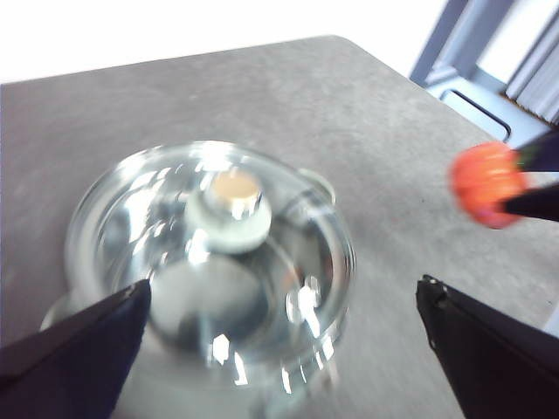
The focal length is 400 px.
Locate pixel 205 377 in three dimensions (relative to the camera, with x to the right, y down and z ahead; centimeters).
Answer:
(-5.5, 11.6, 27.5)

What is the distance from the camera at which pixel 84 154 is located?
1.839ft

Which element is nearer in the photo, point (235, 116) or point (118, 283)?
point (118, 283)

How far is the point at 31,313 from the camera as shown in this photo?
15.73 inches

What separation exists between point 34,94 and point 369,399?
64.9 centimetres

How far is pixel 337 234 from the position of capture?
40.1cm

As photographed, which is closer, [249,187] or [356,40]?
[249,187]

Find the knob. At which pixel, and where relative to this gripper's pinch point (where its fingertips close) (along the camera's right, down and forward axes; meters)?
(230, 205), offset (-0.043, -0.030, 0.172)

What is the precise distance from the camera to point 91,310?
105 mm

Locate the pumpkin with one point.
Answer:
(486, 182)

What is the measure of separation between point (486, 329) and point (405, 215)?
570 mm

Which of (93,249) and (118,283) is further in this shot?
(118,283)

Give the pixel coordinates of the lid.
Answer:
(210, 254)

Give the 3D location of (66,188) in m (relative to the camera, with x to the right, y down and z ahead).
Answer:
(-0.283, -0.028, 0.515)

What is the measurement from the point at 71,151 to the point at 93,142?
3.3cm

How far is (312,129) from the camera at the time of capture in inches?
29.69

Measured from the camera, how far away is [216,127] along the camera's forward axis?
68.2 centimetres

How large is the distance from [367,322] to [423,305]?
1.240 feet

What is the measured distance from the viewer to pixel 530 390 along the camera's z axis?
0.082 meters

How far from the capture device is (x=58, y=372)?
85 millimetres
